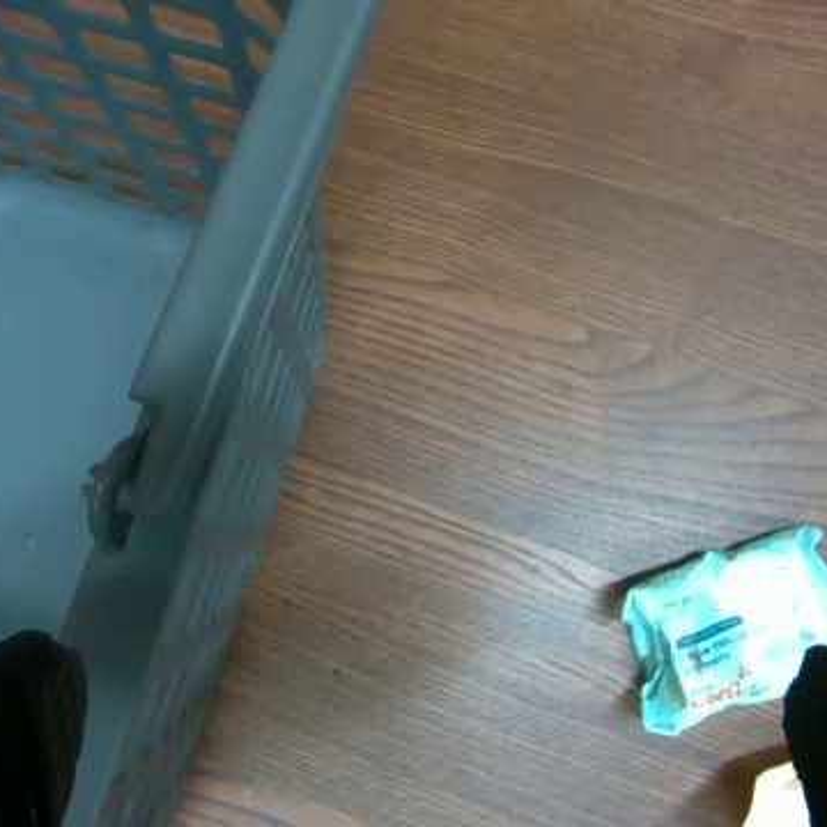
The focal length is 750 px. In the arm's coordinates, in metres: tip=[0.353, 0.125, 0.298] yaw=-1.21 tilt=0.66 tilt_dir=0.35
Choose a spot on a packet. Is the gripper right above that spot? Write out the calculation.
Packet: at (729, 616)
Going straight down, the gripper lands at: (418, 595)
Gap right in the image ≈ 0.153 m
Gap up in the image ≈ -0.009 m
Image right, in the arm's axes = (cos(yaw), sin(yaw)) = (cos(-1.21), sin(-1.21)) = (0.353, -0.936)
Image up, in the arm's axes = (-sin(yaw), cos(yaw)) = (0.936, 0.353)
Move = gap right × image right + gap up × image up = 0.153 × (0.353, -0.936) + (-0.009) × (0.936, 0.353) = (0.046, -0.146) m
New position = tip + move = (0.353, 0.125) + (0.046, -0.146) = (0.399, -0.021) m
Length of the move = √(0.046² + (-0.146)²) = 0.153 m
Lined up (within 0.02 m)? 0.153 ≥ 0.02, so no
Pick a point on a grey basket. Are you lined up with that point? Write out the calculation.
Grey basket: at (3, 175)
Going straight down, the gripper lands at: (418, 595)
Gap right in the image ≈ -0.226 m
Gap up in the image ≈ 0.218 m
Image right, in the arm's axes = (cos(yaw), sin(yaw)) = (cos(-1.21), sin(-1.21)) = (0.353, -0.936)
Image up, in the arm's axes = (-sin(yaw), cos(yaw)) = (0.936, 0.353)
Move = gap right × image right + gap up × image up = -0.226 × (0.353, -0.936) + 0.218 × (0.936, 0.353) = (0.124, 0.288) m
New position = tip + move = (0.353, 0.125) + (0.124, 0.288) = (0.477, 0.413) m
Length of the move = √(0.124² + 0.288²) = 0.314 m
Lined up (within 0.02 m)? 0.314 ≥ 0.02, so no
